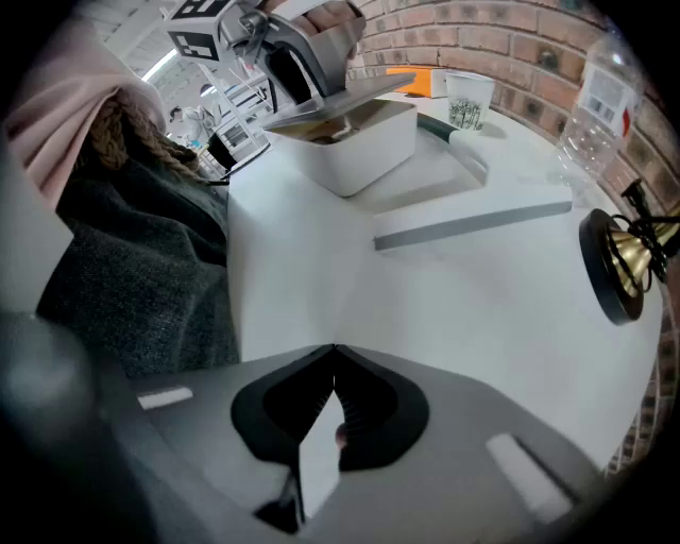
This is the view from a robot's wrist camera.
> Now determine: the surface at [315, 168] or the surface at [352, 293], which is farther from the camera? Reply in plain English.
In this photo, of the surface at [315, 168] and the surface at [352, 293], the more distant one is the surface at [315, 168].
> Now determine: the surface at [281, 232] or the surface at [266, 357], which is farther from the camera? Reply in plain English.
In this photo, of the surface at [281, 232] and the surface at [266, 357], the more distant one is the surface at [281, 232].
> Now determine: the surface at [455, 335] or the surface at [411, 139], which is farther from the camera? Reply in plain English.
In this photo, of the surface at [455, 335] and the surface at [411, 139], the more distant one is the surface at [411, 139].
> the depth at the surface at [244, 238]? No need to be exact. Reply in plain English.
Measured from the camera, the surface at [244, 238] is 18 cm away.
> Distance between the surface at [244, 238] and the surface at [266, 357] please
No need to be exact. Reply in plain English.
The distance of the surface at [244, 238] from the surface at [266, 357] is about 14 cm.
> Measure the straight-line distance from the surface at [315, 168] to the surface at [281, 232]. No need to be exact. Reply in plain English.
The 3D distance between the surface at [315, 168] and the surface at [281, 232] comes to 8 cm.
